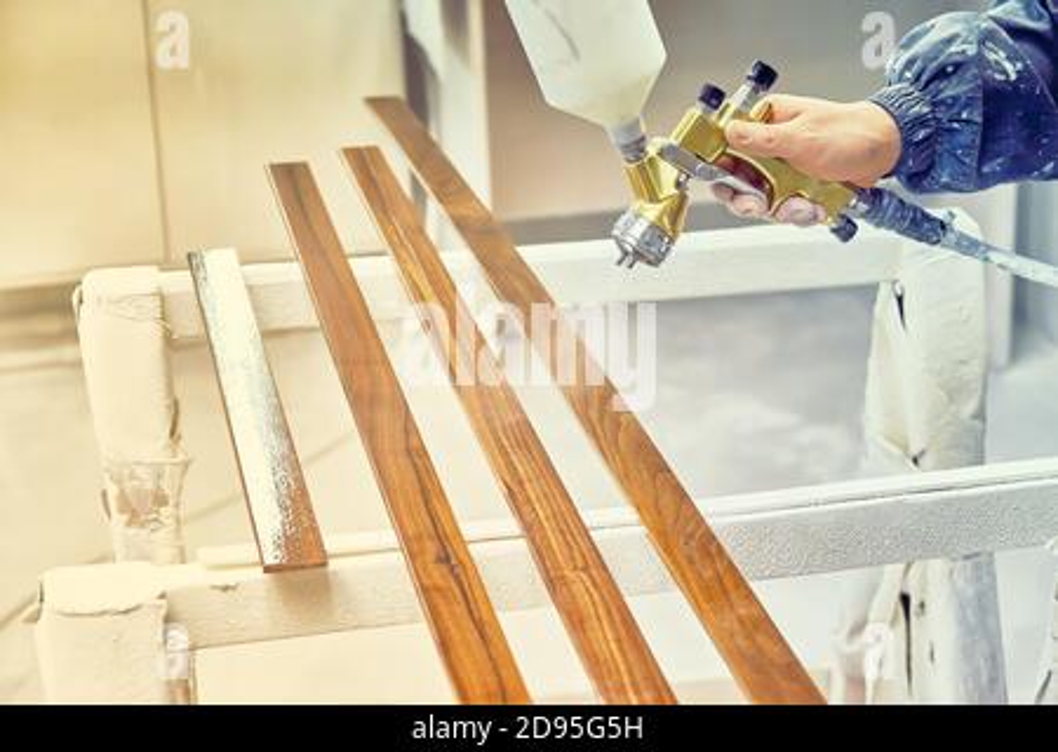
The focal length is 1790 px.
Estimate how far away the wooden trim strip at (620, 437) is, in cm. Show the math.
Edges: (391, 98), (788, 703)
Real span ≈ 37.8 cm
Apparent span = √((788 - 391)² + (703 - 98)²) = 724 px
Depth = focal length · real span / apparent span = 1790 · 37.8 / 724 = 93.5 cm
